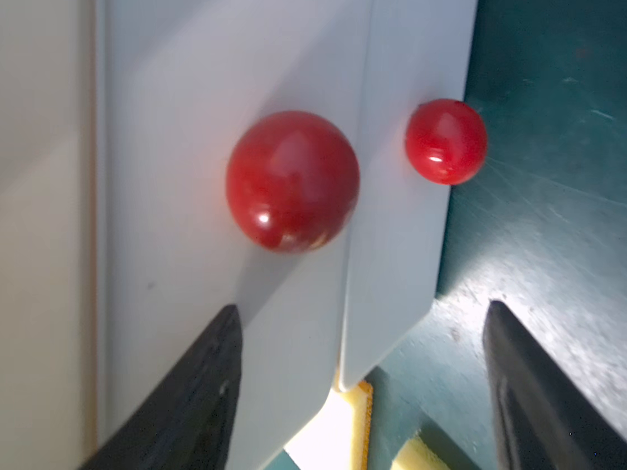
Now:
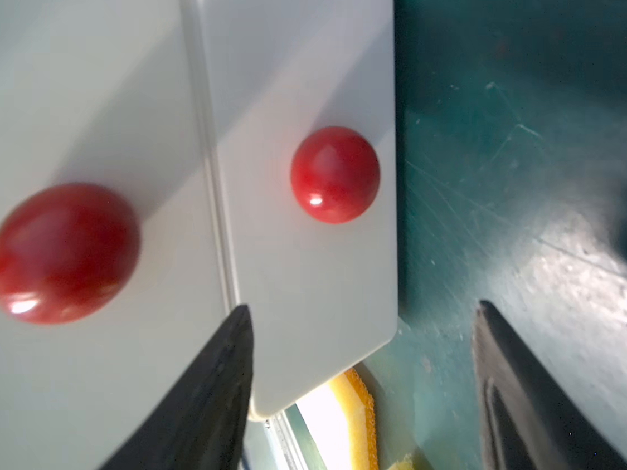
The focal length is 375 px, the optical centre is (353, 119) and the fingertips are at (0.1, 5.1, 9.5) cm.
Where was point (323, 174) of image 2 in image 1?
[446, 138]
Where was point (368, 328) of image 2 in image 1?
[411, 303]
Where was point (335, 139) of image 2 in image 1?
[453, 110]
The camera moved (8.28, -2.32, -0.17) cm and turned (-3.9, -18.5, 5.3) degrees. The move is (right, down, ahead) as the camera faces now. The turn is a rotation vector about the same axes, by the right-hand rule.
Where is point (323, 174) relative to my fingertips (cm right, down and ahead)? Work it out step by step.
Match in image 1: (446, 138)
Lens distortion: small
With the camera's turn undone = (446, 138) rotated by (3.9, 18.5, -5.3) degrees = (591, 97)
Parallax in x = 591 - 323 = 268 px
Pixels from centre = 591 - 353 = 238 px
Depth = (focal length * move right - pixels from centre * move ahead) / parallax = (375 * 8.28 - 238 * (-0.17)) / 268 = (3105 - (-40.46)) / 268 = 3145.46 / 268 = 11.7 cm
Right of the camera = (x - centre x) * depth / focal length = (323 - 353) * 11.7 / 375 = -0.9 cm
Down from the camera = (y - centre y) * depth / focal length = (174 - 119) * 11.7 / 375 = 1.7 cm
Offset = (right, down, depth) - fingertips = (-0.9, 1.7, 11.7) - (0.1, 5.1, 9.5) = (-1.0, -3.4, 2.2) cm
Between the fingers? no
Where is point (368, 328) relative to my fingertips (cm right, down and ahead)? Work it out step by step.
Match in image 1: (411, 303)
Lens distortion: small
With the camera's turn undone = (411, 303) rotated by (3.9, 18.5, -5.3) degrees = (560, 279)
Parallax in x = 560 - 368 = 192 px
Pixels from centre = 560 - 353 = 207 px
Depth = (focal length * move right - pixels from centre * move ahead) / parallax = (375 * 8.28 - 207 * (-0.17)) / 192 = (3105 - (-35.19)) / 192 = 3140.19 / 192 = 16.4 cm
Right of the camera ~ 0.7 cm
Down from the camera ~ 8.6 cm
Offset = (right, down, depth) - fingertips = (0.7, 8.6, 16.4) - (0.1, 5.1, 9.5) = (0.6, 3.5, 6.9) cm
Between the fingers? no
